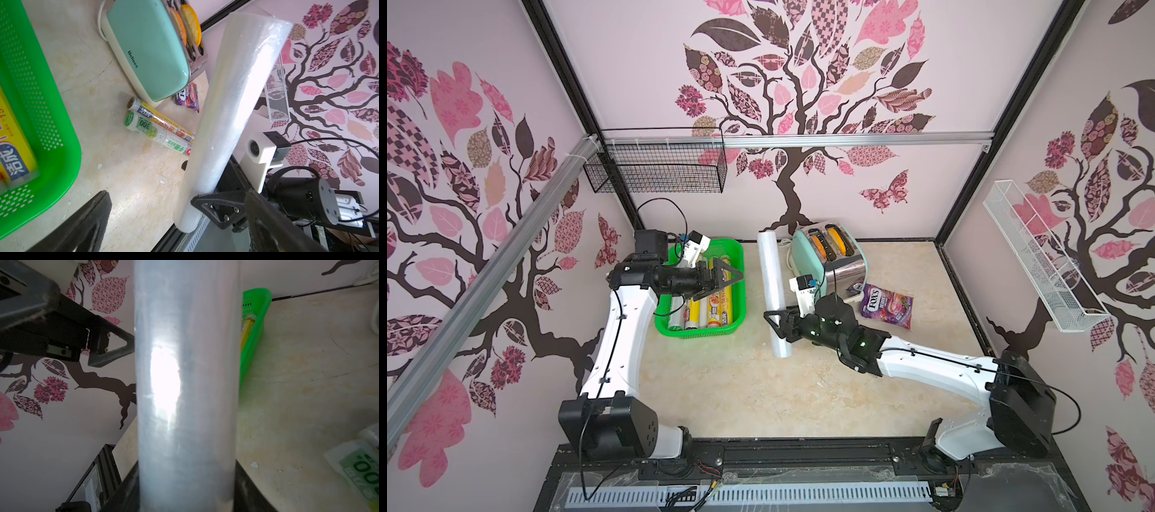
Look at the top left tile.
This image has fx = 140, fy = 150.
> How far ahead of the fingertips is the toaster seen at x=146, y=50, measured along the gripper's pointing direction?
12.8 in ahead.
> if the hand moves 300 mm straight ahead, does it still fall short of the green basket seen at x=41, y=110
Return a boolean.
False
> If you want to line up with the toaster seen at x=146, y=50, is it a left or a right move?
Left, I think.
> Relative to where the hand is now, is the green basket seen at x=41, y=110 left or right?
Left, judging by the image.
